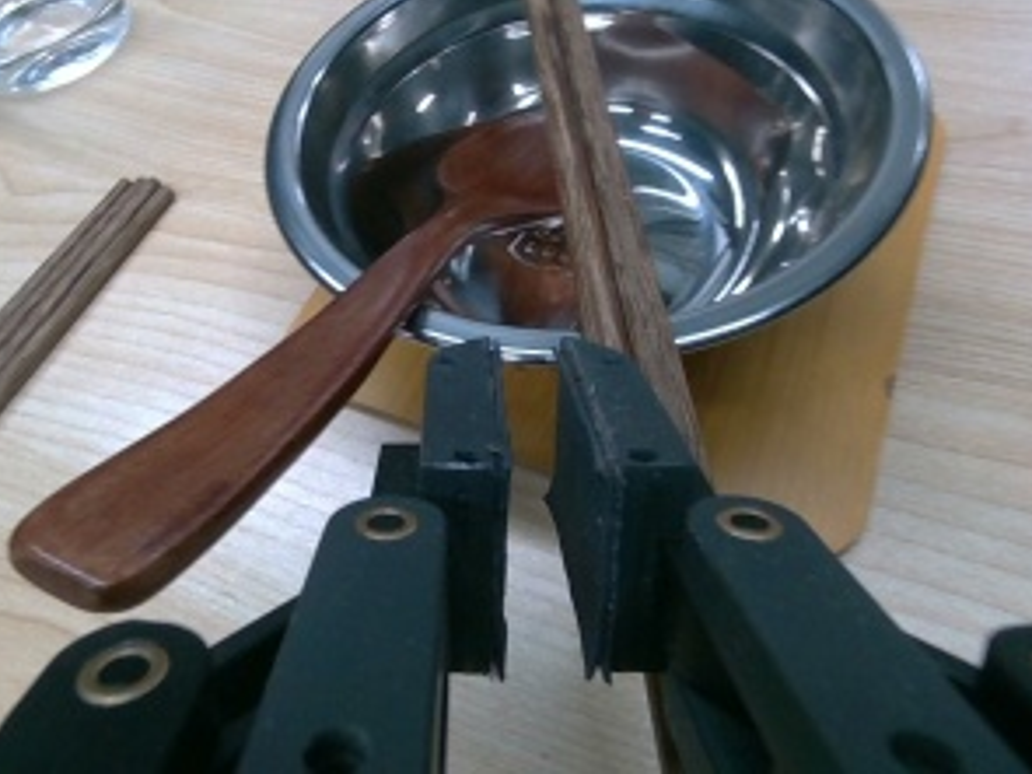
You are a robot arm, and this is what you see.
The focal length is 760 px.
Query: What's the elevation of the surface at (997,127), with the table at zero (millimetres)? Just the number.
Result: 0
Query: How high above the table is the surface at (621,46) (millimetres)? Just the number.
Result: 29
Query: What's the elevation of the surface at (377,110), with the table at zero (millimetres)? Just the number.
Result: 34
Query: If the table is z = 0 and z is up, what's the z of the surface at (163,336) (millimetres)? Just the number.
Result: 0
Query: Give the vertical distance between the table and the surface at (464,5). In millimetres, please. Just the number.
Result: 42
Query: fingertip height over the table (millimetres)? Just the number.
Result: 59
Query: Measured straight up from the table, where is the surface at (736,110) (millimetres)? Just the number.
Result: 25
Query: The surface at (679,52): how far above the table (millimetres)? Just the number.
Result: 30
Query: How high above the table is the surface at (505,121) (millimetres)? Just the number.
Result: 20
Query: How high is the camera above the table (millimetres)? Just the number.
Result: 157
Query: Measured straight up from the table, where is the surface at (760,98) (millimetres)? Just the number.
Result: 29
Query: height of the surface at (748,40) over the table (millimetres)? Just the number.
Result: 36
